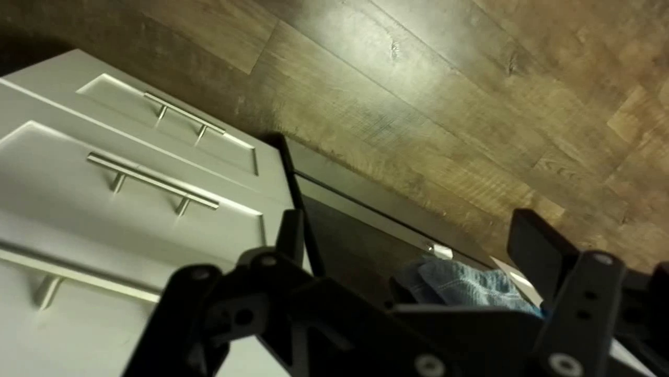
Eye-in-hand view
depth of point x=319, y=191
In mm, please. 803 mm
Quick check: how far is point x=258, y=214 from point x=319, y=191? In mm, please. 231 mm
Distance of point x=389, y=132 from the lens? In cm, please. 110.0 cm
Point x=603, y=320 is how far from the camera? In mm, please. 85 mm
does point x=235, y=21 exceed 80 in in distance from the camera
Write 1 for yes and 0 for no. 0
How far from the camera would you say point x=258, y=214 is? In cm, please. 59.1 cm
